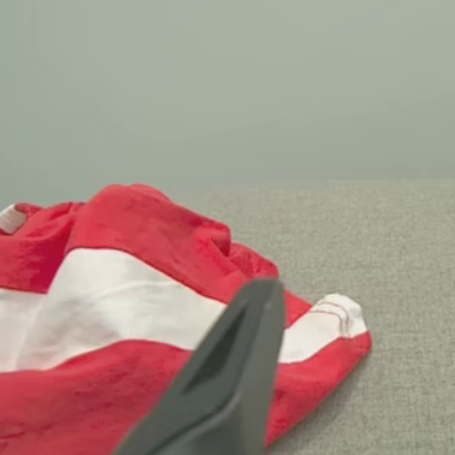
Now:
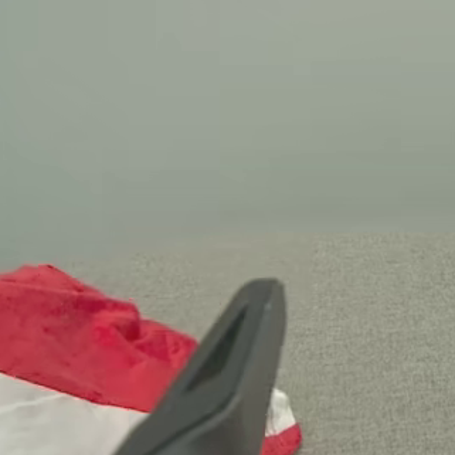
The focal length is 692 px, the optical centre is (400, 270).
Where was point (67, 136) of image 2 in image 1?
[142, 99]
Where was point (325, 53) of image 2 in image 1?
[387, 29]
